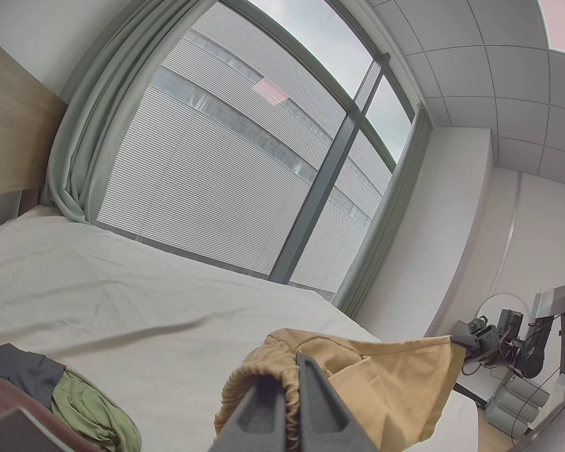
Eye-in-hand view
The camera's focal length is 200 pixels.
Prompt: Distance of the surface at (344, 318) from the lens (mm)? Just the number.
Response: 1259

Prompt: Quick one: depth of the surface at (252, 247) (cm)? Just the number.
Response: 146.3

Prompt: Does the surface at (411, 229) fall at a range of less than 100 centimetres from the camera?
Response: No

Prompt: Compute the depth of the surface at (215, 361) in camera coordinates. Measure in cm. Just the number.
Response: 39.7

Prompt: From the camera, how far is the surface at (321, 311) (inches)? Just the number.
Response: 46.9

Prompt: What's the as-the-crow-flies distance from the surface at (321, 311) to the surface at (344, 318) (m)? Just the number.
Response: 0.215

